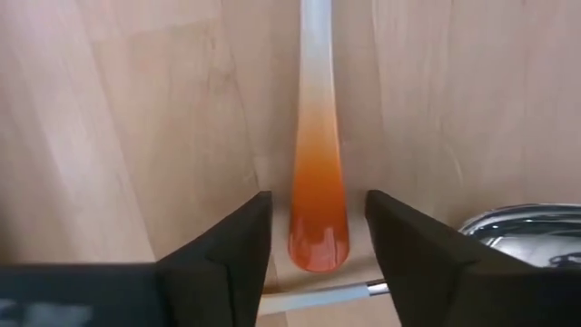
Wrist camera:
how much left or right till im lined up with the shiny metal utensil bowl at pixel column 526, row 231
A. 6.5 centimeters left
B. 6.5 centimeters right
B
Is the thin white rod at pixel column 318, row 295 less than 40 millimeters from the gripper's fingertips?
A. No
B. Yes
B
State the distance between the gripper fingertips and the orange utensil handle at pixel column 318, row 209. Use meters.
0.018 meters
